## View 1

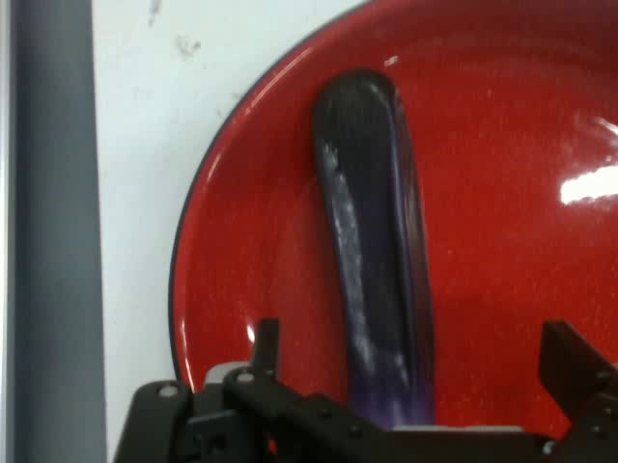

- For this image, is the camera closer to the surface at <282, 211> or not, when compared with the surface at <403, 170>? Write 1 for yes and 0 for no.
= 0
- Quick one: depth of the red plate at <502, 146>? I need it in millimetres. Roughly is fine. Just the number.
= 251
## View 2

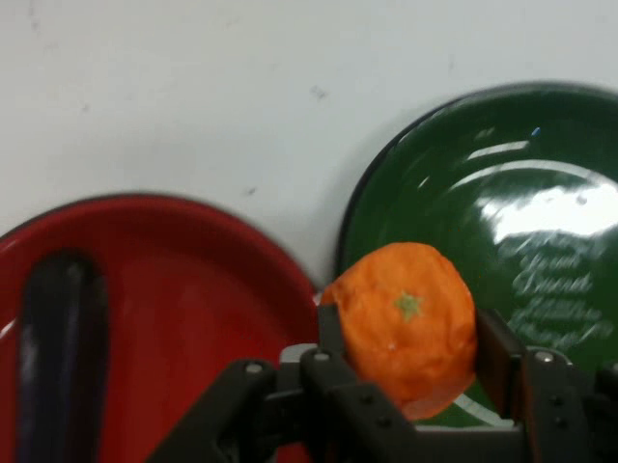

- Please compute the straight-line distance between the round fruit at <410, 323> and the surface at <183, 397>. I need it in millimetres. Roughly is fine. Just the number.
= 191
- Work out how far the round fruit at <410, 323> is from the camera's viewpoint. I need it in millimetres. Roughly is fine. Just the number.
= 167
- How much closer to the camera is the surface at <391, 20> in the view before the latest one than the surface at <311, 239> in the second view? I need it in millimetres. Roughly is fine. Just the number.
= 97
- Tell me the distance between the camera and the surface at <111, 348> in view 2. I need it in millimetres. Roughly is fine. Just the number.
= 328
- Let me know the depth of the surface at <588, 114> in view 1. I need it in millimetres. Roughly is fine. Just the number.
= 242
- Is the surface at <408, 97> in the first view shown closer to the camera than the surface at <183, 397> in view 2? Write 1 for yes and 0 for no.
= 1
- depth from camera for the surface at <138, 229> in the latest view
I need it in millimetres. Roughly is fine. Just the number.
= 329
